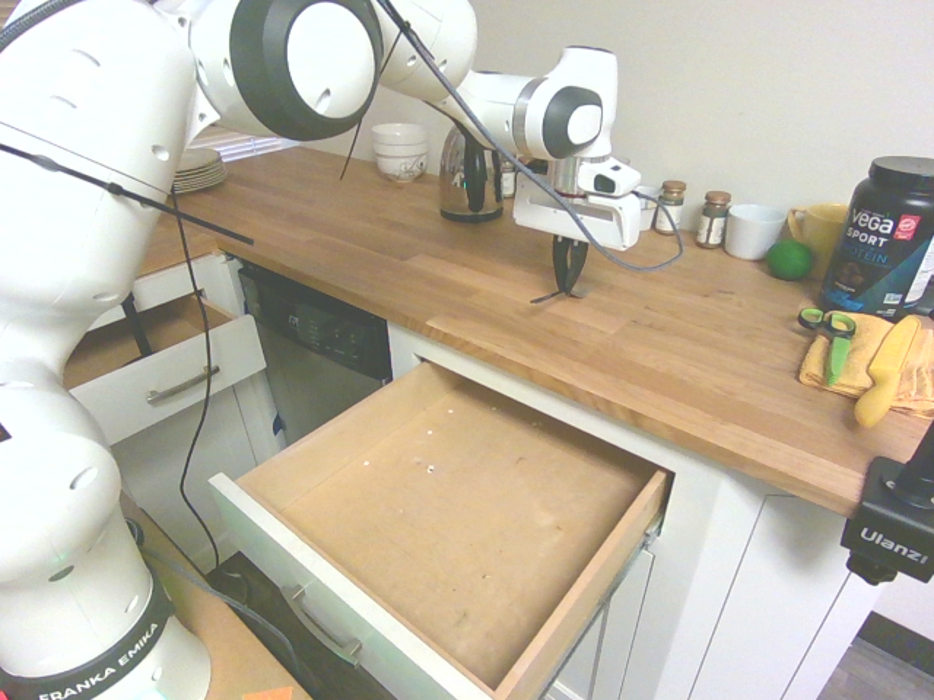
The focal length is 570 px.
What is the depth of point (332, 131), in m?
0.39
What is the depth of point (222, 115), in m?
0.42
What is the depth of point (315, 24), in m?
0.35
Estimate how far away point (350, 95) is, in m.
0.38
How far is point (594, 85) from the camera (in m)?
0.71
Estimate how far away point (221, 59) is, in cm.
36.9
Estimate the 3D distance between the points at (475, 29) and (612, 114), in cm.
29.6
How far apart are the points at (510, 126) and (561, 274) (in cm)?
26.5
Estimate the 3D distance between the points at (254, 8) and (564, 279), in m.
0.62
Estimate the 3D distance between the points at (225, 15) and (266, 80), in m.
0.05
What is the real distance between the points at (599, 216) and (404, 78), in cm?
38.6
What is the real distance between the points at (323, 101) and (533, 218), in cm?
54.3
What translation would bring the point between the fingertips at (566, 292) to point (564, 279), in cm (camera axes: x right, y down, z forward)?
-0.8, -1.9, -2.0
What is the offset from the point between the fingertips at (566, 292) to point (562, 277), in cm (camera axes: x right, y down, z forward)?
-1.0, -2.1, -1.9
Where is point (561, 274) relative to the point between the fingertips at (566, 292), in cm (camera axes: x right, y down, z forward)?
-1.3, -2.5, -2.0
